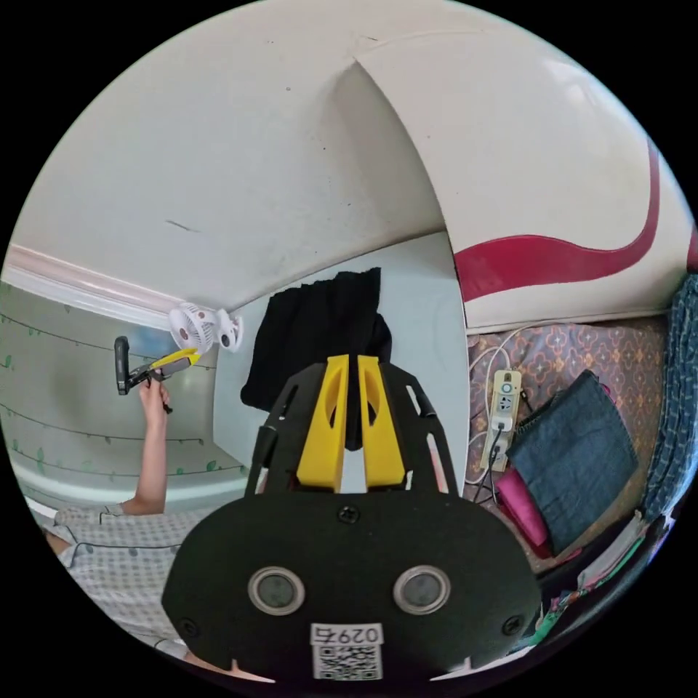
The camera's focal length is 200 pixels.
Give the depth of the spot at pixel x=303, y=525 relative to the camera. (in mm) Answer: 41 millimetres.
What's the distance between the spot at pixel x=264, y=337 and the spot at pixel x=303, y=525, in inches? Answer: 22.7 inches.
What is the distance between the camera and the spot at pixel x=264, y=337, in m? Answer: 0.557 metres.
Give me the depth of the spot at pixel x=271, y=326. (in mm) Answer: 549 millimetres.
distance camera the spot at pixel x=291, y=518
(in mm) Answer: 42 millimetres.
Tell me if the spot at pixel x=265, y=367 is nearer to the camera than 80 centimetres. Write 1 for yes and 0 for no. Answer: 1
